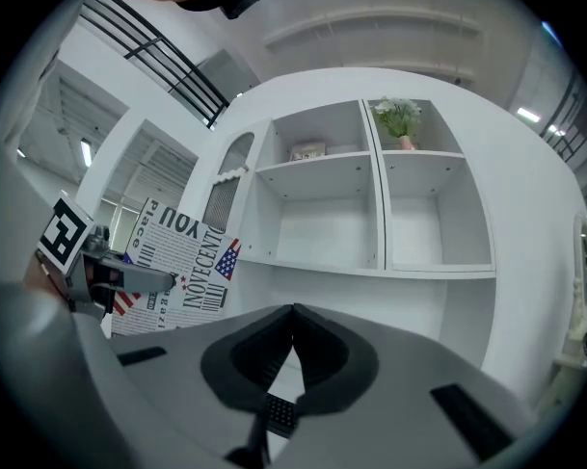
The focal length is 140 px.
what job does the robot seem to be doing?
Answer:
handling a newsprint-patterned item near a shelf
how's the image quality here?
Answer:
bright, with fisheye distortion and dark corners
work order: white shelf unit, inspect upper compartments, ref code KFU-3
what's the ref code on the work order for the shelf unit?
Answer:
the ref code is KFU-3.
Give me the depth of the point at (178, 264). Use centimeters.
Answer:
17.7 centimetres, roughly.
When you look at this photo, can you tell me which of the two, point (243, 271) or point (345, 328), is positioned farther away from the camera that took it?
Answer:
Point (243, 271) sits farther back.
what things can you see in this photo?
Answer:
white shelves, flowers in a vase, a newsprint-patterned item, grippers, a black and white marker, a railing
